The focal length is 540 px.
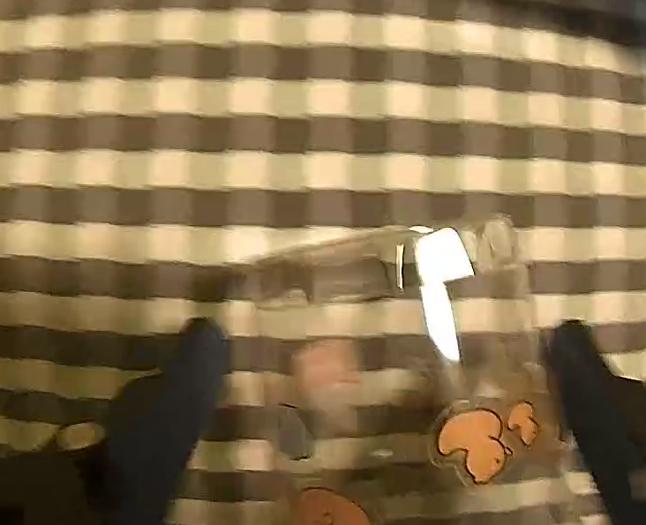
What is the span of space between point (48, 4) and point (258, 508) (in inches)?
5.95

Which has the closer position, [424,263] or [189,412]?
[189,412]

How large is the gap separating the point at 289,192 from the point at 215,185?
0.73 inches

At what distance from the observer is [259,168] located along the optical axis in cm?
13.4

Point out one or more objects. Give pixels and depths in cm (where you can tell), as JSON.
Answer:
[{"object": "clear glass cup", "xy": [406, 431]}, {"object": "checkered table", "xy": [318, 78], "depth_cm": 13.3}]

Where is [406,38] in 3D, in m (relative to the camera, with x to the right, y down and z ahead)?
(0.021, -0.059, 0.133)

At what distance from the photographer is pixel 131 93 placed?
0.130 meters

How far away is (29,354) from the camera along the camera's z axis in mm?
134

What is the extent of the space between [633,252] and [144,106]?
0.143 m

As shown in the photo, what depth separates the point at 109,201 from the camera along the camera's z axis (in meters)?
0.133

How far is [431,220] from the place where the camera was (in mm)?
138

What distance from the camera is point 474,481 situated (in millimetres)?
144

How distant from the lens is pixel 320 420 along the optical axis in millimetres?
140

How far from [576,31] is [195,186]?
0.382ft

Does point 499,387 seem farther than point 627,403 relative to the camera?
Yes

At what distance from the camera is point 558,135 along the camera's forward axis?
0.138m

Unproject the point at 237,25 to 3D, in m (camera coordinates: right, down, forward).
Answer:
(-0.023, -0.061, 0.131)
